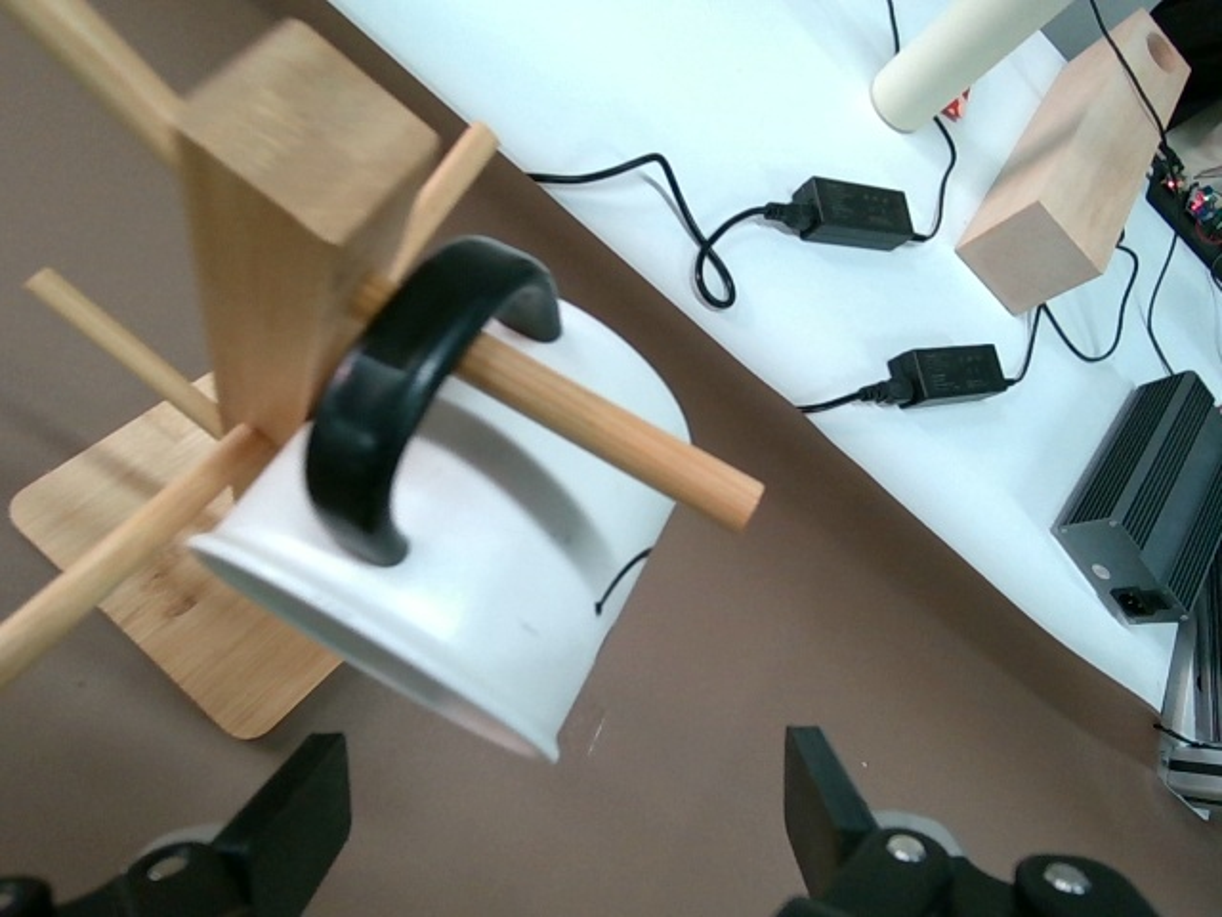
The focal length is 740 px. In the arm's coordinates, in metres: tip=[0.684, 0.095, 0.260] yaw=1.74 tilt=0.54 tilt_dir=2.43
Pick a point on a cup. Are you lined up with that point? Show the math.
Cup: at (478, 554)
Going straight down, the gripper lands at: (392, 694)
Gap right in the picture ~ -0.028 m (as if seen from straight overhead; perspective puts the point's pixel right of the landing spot)
Gap up in the picture ~ 0.038 m
Picture right, in the arm's axes = (cos(yaw), sin(yaw)) = (cos(1.74), sin(1.74)) = (-0.168, 0.986)
Picture up, in the arm's axes = (-sin(yaw), cos(yaw)) = (-0.986, -0.168)
Move = gap right * picture right + gap up * picture up = -0.028 * (-0.168, 0.986) + 0.038 * (-0.986, -0.168) = (-0.033, -0.034) m
New position = tip + move = (0.684, 0.095) + (-0.033, -0.034) = (0.651, 0.061) m
Distance to move = sqrt((-0.033)**2 + (-0.034)**2) = 0.047 m
Lined up (within 0.02 m)? 0.047 >= 0.02, so no
